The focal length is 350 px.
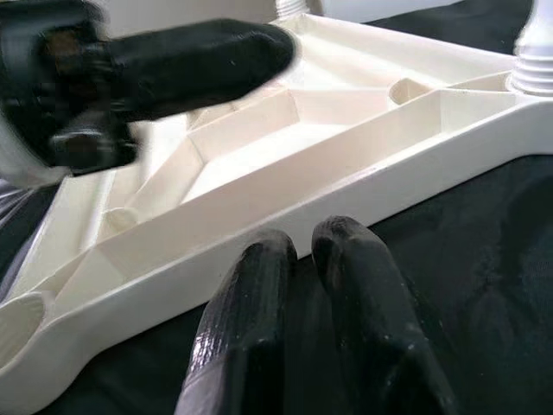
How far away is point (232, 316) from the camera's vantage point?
0.202ft

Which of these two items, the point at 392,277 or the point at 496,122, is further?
the point at 496,122

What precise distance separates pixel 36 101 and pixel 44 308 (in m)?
0.090

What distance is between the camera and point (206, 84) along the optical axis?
11.2cm

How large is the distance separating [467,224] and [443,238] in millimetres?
12

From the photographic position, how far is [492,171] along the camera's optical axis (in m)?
0.150

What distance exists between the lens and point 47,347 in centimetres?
12.9

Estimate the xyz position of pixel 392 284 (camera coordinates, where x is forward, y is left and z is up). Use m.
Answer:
(0.063, -0.021, -0.014)

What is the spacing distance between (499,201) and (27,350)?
18.7 cm

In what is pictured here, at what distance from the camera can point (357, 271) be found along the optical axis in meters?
0.068

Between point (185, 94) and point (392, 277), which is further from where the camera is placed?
point (185, 94)

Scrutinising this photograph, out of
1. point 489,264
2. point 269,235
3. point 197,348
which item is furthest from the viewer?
point 489,264

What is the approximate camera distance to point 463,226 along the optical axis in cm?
13.5

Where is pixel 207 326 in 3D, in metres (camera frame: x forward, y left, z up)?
(0.063, 0.012, -0.022)

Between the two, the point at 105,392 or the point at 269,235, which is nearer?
the point at 269,235

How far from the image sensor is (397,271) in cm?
6.7

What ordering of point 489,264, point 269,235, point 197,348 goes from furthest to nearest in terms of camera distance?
1. point 489,264
2. point 269,235
3. point 197,348

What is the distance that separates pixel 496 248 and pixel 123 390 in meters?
0.149

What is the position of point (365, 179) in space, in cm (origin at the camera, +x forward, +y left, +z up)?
(13.3, -3.4, 1.0)

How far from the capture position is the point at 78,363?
0.139m

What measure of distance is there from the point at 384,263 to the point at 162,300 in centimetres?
10.1

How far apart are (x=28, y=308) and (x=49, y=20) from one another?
0.372 ft

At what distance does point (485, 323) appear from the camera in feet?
0.352
